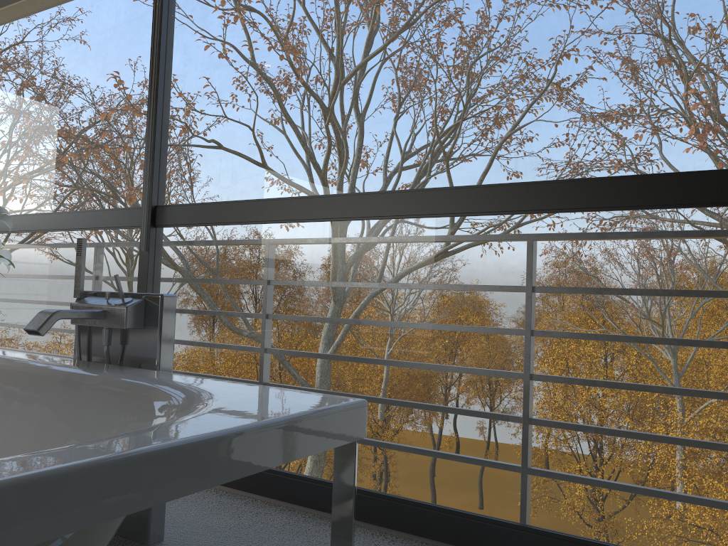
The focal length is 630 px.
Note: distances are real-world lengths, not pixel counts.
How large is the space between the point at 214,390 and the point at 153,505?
0.54m

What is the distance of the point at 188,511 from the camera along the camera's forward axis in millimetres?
2082

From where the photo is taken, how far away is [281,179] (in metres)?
12.3

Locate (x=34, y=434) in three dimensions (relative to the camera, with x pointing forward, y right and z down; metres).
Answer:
(1.64, -0.85, 0.43)

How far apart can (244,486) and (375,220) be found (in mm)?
1775

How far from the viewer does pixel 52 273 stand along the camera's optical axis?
4.75m

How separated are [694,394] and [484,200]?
3.46 meters

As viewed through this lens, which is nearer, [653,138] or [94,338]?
[94,338]

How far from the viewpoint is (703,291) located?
4744 millimetres

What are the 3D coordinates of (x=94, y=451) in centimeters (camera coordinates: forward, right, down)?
(86, -37, 25)

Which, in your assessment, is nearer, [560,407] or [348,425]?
[348,425]

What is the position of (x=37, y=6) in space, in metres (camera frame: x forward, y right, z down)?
(7.37, -3.82, -3.04)

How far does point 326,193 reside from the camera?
13117 millimetres

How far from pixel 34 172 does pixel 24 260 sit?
57.7 feet

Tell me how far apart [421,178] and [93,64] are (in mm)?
10757

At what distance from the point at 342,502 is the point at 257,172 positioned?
2.91m

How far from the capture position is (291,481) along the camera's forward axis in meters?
2.21

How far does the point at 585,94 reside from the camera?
3499 millimetres

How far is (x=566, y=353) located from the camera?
50951 mm

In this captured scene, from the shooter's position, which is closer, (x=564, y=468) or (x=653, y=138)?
(x=653, y=138)

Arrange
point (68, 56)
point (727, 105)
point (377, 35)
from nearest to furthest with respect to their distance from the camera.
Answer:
point (727, 105), point (377, 35), point (68, 56)

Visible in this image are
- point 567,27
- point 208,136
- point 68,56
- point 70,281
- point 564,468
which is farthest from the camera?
point 564,468

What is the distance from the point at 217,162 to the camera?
163 inches
